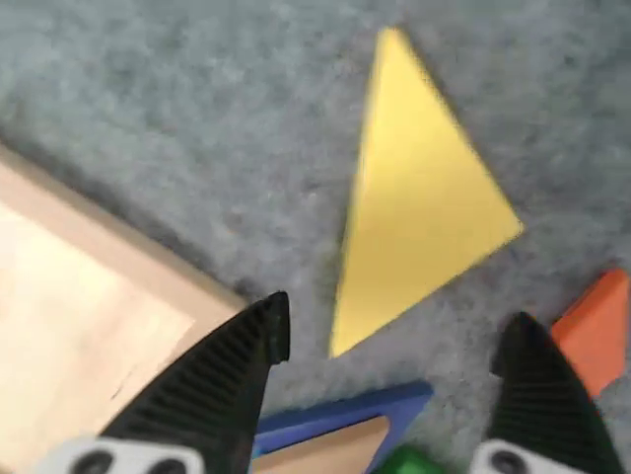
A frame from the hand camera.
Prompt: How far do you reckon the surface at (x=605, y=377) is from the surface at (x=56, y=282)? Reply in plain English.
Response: Best guess: 177 millimetres.

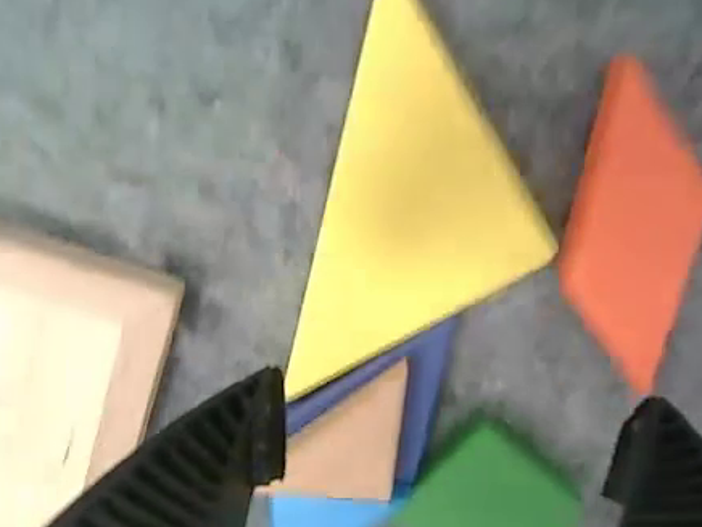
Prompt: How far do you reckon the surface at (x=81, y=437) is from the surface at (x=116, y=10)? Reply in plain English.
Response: Best guess: 101 millimetres.

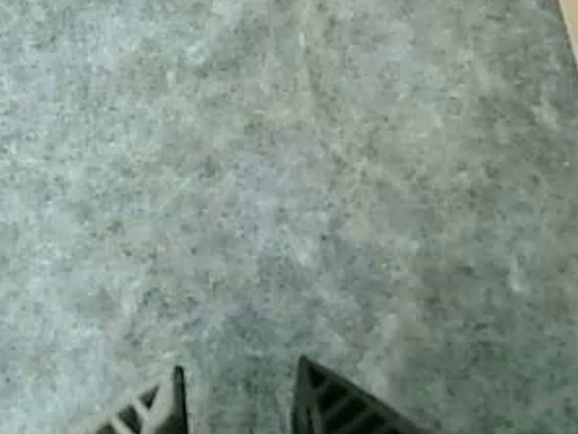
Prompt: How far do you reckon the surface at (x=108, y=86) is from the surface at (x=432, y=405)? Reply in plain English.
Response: Best guess: 77 millimetres.

